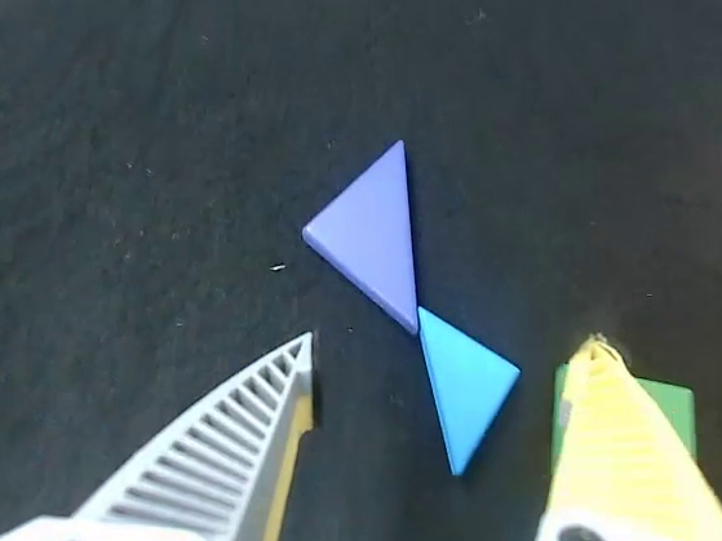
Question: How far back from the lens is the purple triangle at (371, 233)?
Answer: 190 millimeters.

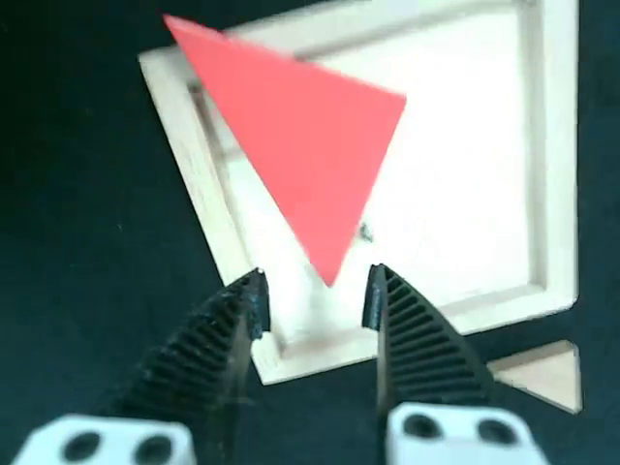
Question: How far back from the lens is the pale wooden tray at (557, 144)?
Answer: 154 millimeters.

